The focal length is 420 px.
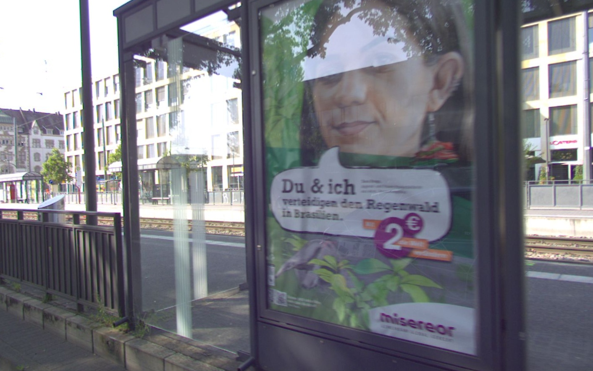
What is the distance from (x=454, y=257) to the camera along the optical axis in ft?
27.3

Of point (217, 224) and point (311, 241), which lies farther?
point (217, 224)

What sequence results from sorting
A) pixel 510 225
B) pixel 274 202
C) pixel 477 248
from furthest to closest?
pixel 477 248, pixel 274 202, pixel 510 225

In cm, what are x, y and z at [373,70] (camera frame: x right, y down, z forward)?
(37, -54, 209)

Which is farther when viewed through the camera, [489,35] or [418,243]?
[418,243]

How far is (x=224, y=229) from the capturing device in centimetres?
1432

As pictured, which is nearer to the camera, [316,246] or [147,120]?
[316,246]

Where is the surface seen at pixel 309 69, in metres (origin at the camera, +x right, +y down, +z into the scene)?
(0.06, -0.60, 2.27)

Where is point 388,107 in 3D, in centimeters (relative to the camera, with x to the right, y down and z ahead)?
(43, -36, 205)

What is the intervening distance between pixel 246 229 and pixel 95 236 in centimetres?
525

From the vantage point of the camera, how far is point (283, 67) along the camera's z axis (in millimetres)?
2313

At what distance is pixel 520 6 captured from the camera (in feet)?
5.42

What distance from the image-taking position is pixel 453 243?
1002 cm

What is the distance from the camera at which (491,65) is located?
171 centimetres

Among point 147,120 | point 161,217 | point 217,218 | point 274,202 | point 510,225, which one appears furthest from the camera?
point 147,120

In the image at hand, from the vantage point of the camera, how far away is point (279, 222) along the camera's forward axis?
624 inches

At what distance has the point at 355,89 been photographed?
2152 millimetres

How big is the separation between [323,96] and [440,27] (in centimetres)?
62

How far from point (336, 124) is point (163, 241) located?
669 cm

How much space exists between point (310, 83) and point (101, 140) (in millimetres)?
70806

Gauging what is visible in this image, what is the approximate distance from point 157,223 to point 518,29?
61.9 feet

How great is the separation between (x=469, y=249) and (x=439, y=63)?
8459 millimetres

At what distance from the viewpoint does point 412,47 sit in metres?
1.95
